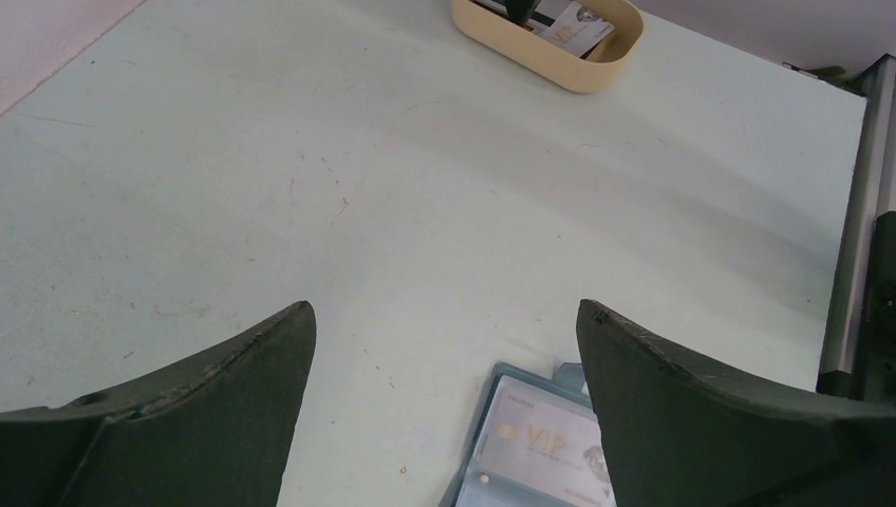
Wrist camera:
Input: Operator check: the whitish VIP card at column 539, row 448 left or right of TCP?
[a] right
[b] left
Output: a
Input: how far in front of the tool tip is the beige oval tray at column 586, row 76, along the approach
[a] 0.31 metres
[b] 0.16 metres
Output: a
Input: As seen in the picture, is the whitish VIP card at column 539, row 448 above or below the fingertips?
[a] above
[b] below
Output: b
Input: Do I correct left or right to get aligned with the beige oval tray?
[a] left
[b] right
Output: b
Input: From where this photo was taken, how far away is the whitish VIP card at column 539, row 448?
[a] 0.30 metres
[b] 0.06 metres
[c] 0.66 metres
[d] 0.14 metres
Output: a
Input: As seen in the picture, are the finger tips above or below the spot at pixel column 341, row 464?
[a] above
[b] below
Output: a
